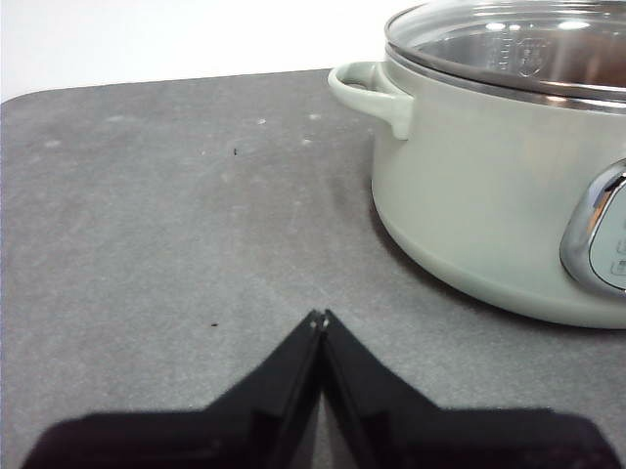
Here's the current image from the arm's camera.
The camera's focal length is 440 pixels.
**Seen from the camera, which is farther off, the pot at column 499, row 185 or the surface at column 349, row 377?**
The pot at column 499, row 185

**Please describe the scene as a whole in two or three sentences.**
A grey, slightly speckled surface fills most of the view, with a plain white background behind it. On the right stands a pale, rounded cooking vessel with a side handle, a transparent lid and a silver-rimmed panel on its front, partly cut off by the edge of the frame. The black fingers of a gripper extend into view from the bottom.

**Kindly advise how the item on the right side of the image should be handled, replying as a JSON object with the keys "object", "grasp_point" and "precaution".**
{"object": "pale green cooking pot with a glass lid", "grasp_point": "the side handle near the rim", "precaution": "Keep the pot level so that the lid does not slide off, and treat it as possibly hot until checked."}

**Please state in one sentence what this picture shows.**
The picture shows a pale green cooking pot with a glass lid standing on a grey surface, with dark gripper fingers visible at the bottom edge.

